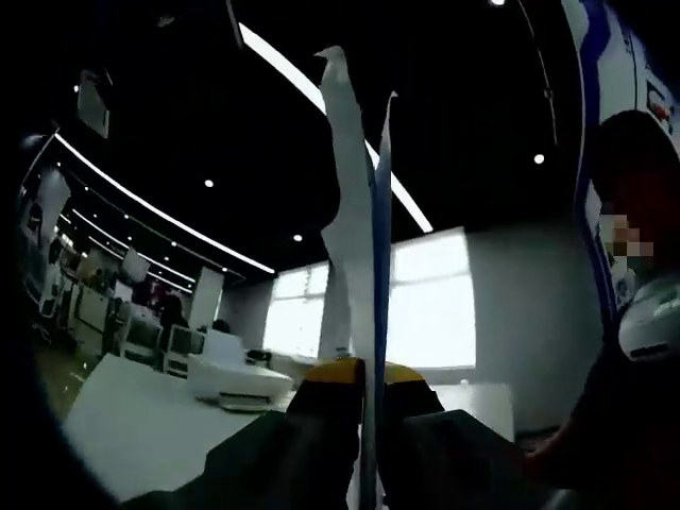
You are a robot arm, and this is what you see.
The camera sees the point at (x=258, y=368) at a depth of 93.3 cm.
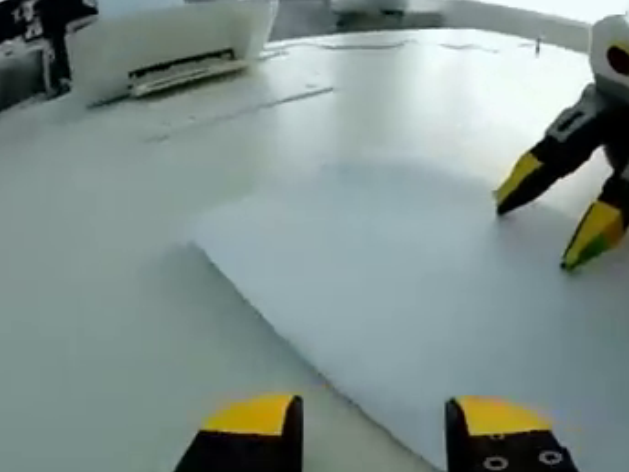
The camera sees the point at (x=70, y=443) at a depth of 12.8 cm.
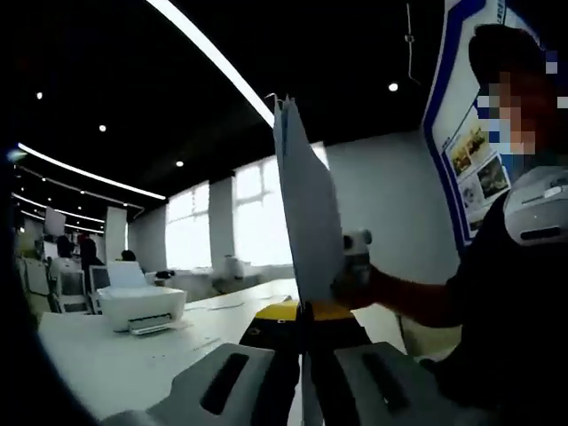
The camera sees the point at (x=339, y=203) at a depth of 262.4 cm.
